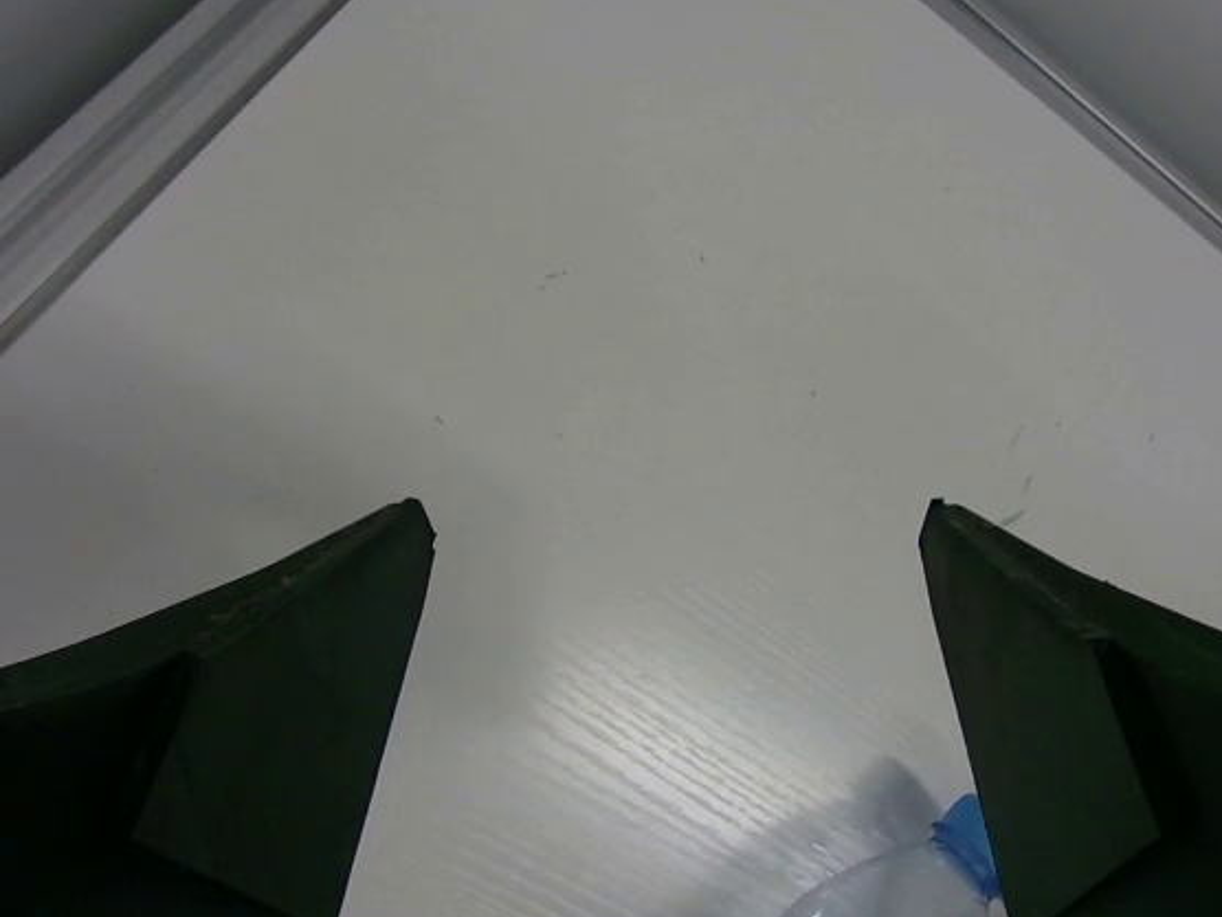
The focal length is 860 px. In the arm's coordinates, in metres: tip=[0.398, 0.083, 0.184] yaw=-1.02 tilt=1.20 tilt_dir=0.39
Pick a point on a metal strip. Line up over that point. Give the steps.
Metal strip: at (104, 163)
Spot straight below the gripper: (511, 604)
Offset right in the picture ~ -0.150 m
Offset up in the picture ~ 0.149 m
Picture right, in the arm's axes = (cos(yaw), sin(yaw)) = (cos(-1.02), sin(-1.02)) = (0.523, -0.852)
Picture up, in the arm's axes = (-sin(yaw), cos(yaw)) = (0.852, 0.523)
Move = offset right * picture right + offset up * picture up = -0.150 * (0.523, -0.852) + 0.149 * (0.852, 0.523) = (0.048, 0.206) m
New position = tip + move = (0.398, 0.083) + (0.048, 0.206) = (0.446, 0.289) m
Length of the move = sqrt(0.048**2 + 0.206**2) = 0.212 m
Lined up before moving (within 0.02 m)? 0.212 >= 0.02, so no
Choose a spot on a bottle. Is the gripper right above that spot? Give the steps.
Bottle: at (926, 893)
Spot straight below the gripper: (511, 604)
Offset right in the picture ~ 0.162 m
Offset up in the picture ~ -0.107 m
Picture right, in the arm's axes = (cos(yaw), sin(yaw)) = (cos(-1.02), sin(-1.02)) = (0.523, -0.852)
Picture up, in the arm's axes = (-sin(yaw), cos(yaw)) = (0.852, 0.523)
Move = offset right * picture right + offset up * picture up = 0.162 * (0.523, -0.852) + (-0.107) * (0.852, 0.523) = (-0.006, -0.194) m
New position = tip + move = (0.398, 0.083) + (-0.006, -0.194) = (0.392, -0.111) m
Length of the move = sqrt((-0.006)**2 + (-0.194)**2) = 0.194 m
Lined up (within 0.02 m)? 0.194 >= 0.02, so no
